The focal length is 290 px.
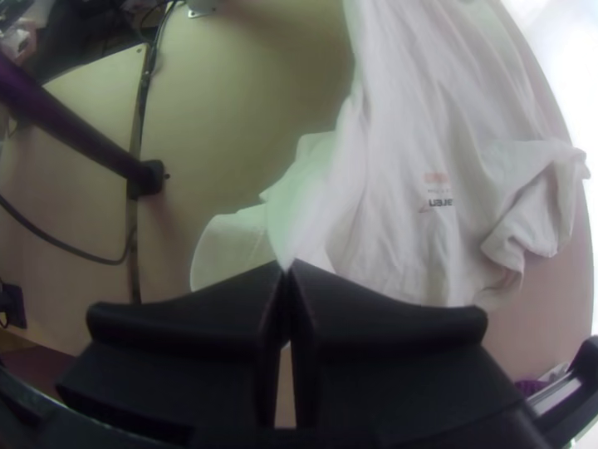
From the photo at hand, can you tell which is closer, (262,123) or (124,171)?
(124,171)

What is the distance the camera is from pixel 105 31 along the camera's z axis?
120.9cm

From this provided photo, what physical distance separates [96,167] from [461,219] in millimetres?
479

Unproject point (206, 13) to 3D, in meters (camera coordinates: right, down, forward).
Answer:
(-0.158, -0.355, 0.370)

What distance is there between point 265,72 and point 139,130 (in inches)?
7.77

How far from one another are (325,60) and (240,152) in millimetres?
182

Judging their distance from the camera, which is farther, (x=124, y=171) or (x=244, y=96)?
(x=244, y=96)

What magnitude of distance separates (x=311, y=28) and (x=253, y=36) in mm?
91

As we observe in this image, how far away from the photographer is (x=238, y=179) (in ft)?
1.087

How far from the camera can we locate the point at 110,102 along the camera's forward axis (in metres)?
0.348

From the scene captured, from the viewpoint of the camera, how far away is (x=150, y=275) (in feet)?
1.033

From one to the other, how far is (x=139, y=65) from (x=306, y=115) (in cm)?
29.2

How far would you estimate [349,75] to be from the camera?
1.155 ft

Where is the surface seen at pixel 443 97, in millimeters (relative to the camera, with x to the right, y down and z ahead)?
(186, -154, 302)

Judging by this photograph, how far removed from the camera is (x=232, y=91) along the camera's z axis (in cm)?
34.7

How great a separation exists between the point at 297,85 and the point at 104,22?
194.3 cm

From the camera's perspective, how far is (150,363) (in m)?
0.040

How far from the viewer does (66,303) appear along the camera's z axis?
0.307 meters

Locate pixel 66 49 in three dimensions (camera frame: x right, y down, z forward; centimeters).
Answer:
(-149.0, -106.0, 109.4)

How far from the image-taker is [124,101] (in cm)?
34.7

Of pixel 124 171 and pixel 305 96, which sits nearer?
pixel 124 171
